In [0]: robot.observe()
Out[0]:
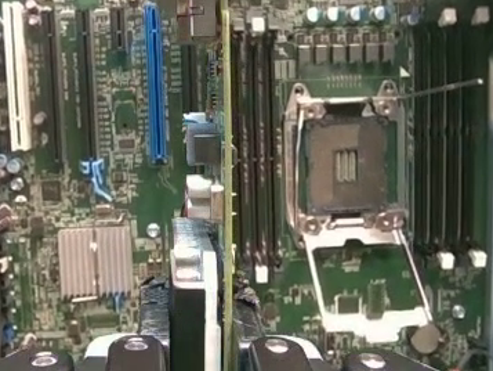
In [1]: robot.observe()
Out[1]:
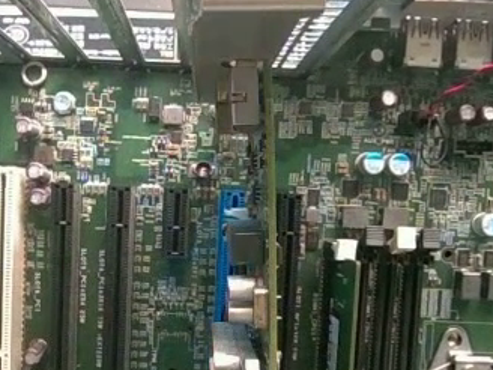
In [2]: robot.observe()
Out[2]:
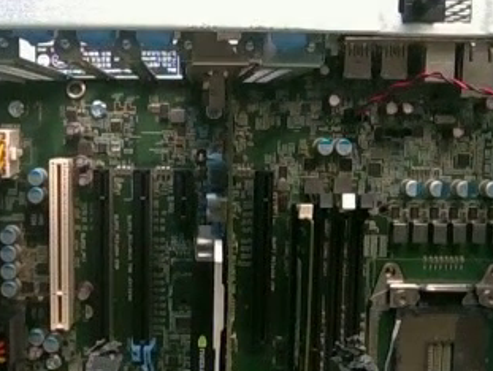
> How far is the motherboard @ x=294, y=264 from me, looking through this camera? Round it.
Approximately 32 cm.
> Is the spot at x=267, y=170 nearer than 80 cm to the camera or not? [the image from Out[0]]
Yes.
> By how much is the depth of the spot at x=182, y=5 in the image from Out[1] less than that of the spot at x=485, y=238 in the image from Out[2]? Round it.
19 cm.
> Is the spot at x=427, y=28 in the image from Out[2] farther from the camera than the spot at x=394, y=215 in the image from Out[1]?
No.
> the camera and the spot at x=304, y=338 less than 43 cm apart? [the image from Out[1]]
Yes.
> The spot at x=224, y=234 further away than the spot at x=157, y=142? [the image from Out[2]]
No.
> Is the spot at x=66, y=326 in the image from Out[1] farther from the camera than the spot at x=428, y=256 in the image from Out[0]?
No.
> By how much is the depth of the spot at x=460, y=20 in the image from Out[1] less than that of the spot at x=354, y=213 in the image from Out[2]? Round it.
10 cm.
